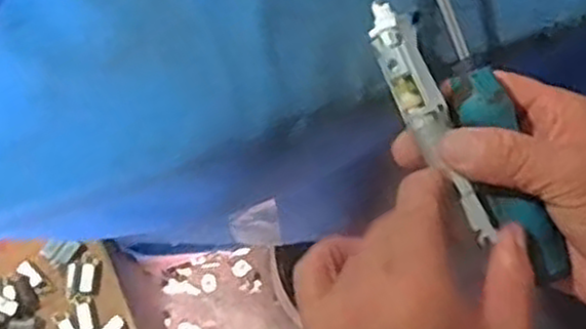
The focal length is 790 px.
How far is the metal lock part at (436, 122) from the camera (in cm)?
36.0
